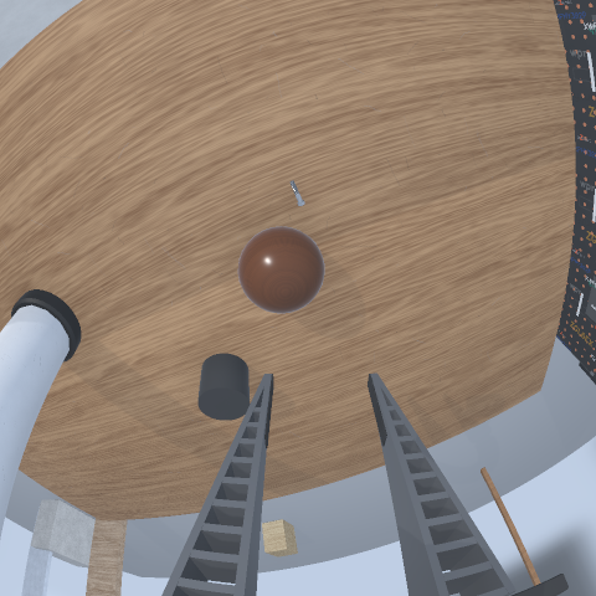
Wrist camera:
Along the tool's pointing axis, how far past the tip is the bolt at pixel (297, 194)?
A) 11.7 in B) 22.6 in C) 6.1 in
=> C) 6.1 in
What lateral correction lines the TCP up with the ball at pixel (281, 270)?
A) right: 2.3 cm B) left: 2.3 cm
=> B) left: 2.3 cm
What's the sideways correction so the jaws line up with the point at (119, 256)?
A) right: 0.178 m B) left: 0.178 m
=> B) left: 0.178 m
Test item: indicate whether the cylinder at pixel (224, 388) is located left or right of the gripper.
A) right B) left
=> B) left
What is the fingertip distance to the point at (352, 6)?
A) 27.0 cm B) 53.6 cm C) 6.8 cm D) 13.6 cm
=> A) 27.0 cm
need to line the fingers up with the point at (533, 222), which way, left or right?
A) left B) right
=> B) right
